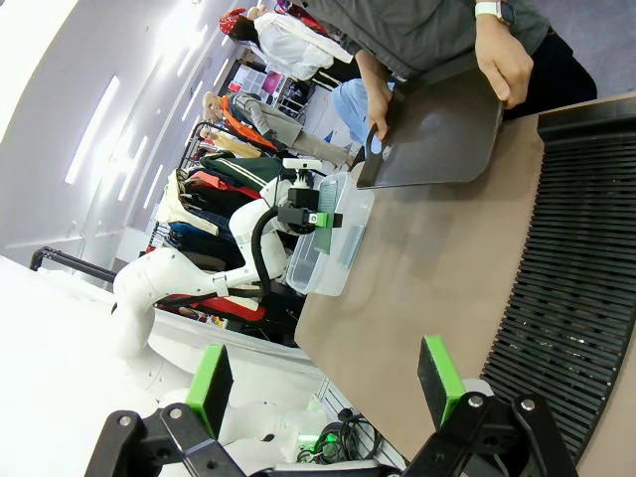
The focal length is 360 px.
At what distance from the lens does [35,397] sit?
100.4cm

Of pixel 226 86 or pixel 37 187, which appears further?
pixel 226 86

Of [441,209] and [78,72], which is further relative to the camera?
[78,72]

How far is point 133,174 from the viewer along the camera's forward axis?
4311mm

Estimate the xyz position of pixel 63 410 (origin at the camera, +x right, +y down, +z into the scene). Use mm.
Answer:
(-1001, 647, 1047)

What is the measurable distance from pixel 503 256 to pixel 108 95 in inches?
142.87

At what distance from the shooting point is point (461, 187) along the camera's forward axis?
2.045ft

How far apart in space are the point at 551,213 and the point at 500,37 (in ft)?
0.877

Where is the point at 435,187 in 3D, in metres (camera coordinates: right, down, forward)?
(0.239, -0.119, 0.701)

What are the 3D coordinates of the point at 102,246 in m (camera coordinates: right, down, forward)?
(-2.754, 0.017, 4.028)

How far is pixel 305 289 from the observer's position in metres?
0.860

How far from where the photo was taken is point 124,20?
252.0 centimetres

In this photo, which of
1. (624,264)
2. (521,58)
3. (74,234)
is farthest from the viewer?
(74,234)

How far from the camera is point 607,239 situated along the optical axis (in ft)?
1.042

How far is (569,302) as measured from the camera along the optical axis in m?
0.341

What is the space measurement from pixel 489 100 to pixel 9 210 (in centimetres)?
317.0

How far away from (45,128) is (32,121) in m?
0.191

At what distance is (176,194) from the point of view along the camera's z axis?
1816 mm

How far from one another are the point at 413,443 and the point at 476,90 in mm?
603

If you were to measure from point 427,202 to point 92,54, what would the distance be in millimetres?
3153

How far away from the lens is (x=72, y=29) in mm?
1943

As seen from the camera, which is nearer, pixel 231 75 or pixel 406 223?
pixel 406 223

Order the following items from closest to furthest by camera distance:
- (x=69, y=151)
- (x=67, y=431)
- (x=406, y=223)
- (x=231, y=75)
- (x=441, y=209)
(x=441, y=209) < (x=406, y=223) < (x=67, y=431) < (x=69, y=151) < (x=231, y=75)
